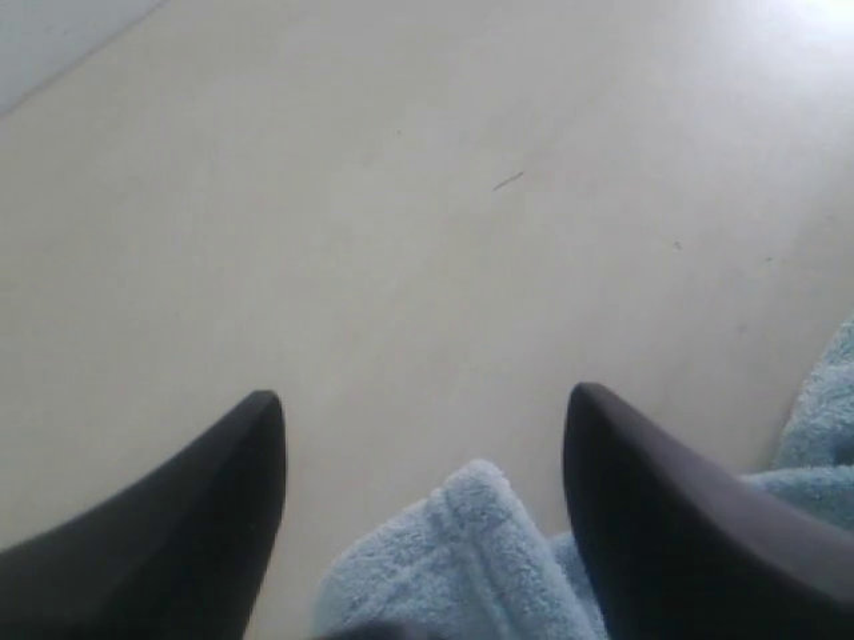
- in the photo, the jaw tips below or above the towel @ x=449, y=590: above
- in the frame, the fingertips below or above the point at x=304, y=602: above
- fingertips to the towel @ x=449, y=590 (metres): 0.10
